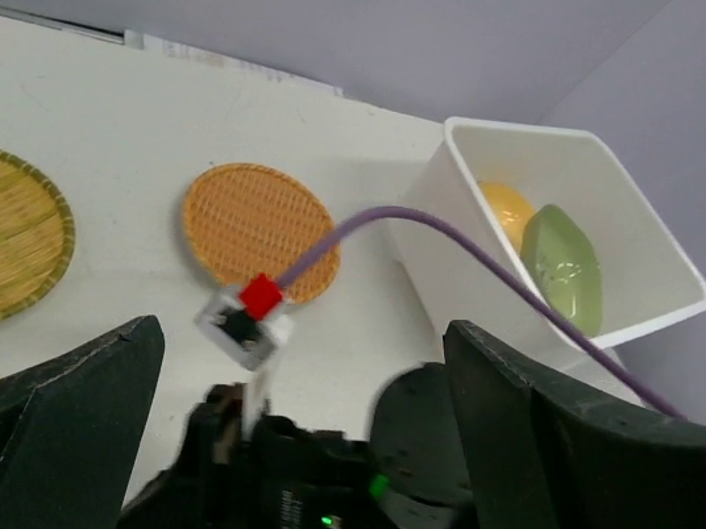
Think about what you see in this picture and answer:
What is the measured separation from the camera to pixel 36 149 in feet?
1.557

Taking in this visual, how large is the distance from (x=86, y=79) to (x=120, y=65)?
0.053 meters

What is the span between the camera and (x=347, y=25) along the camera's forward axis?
71.9cm

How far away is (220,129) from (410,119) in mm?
347

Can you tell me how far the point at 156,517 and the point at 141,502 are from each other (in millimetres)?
11

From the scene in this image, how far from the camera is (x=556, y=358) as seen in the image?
1.591 ft

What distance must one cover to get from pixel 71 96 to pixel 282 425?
45.5 cm

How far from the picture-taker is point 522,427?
9.3cm

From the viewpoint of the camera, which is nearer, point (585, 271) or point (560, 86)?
point (585, 271)

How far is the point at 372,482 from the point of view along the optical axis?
0.220 m

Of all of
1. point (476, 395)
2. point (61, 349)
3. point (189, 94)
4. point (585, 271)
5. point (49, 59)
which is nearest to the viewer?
point (476, 395)

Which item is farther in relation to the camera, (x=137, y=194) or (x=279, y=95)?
(x=279, y=95)

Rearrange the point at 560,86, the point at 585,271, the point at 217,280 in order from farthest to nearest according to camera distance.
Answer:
the point at 560,86, the point at 585,271, the point at 217,280

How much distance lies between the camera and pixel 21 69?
1.684 feet

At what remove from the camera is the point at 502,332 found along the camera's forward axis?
0.512 metres

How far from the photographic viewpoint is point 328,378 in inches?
20.13

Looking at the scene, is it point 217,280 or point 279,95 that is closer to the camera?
point 217,280

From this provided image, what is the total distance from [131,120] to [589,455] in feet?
1.919

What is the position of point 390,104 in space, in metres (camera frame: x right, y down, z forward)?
(0.062, -0.268, 0.876)

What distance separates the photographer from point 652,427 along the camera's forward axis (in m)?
0.074

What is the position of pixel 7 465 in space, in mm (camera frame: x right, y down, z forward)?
(-53, 31, 75)

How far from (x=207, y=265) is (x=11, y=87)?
0.273 m

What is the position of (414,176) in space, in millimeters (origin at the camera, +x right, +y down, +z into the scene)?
(88, -128, 766)
